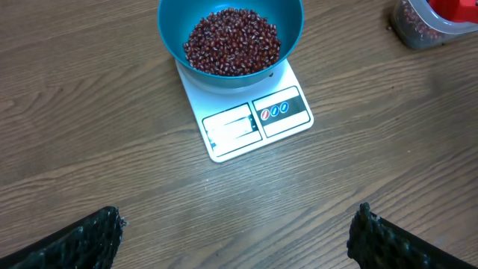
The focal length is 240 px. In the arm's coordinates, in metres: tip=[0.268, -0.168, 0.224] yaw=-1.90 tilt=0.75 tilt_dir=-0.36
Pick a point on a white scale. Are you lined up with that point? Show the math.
White scale: pixel (248, 116)
Spot straight below the gripper: (232, 211)
Gap right in the picture ≈ 0.018 m
Gap up in the picture ≈ 0.123 m
Picture right, in the arm's axes = (cos(yaw), sin(yaw)) = (cos(-1.90), sin(-1.90)) = (-0.323, -0.946)
Picture up, in the arm's axes = (-sin(yaw), cos(yaw)) = (0.946, -0.323)
Move = gap right * picture right + gap up * picture up = 0.018 * (-0.323, -0.946) + 0.123 * (0.946, -0.323) = (0.111, -0.057) m
Target = tip + move = (0.268, -0.168) + (0.111, -0.057) = (0.379, -0.225) m
Distance to move = sqrt(0.111^2 + (-0.057)^2) = 0.125 m
Lined up (within 0.02 m)? 0.125 >= 0.02, so no
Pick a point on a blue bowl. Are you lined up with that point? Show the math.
Blue bowl: pixel (181, 13)
Spot straight below the gripper: (232, 211)
Gap right in the picture ≈ -0.071 m
Gap up in the picture ≈ 0.243 m
Picture right, in the arm's axes = (cos(yaw), sin(yaw)) = (cos(-1.90), sin(-1.90)) = (-0.323, -0.946)
Picture up, in the arm's axes = (-sin(yaw), cos(yaw)) = (0.946, -0.323)
Move = gap right * picture right + gap up * picture up = -0.071 * (-0.323, -0.946) + 0.243 * (0.946, -0.323) = (0.253, -0.011) m
Target = tip + move = (0.268, -0.168) + (0.253, -0.011) = (0.521, -0.179) m
Distance to move = sqrt(0.253^2 + (-0.011)^2) = 0.253 m
Lined up (within 0.02 m)? 0.253 >= 0.02, so no
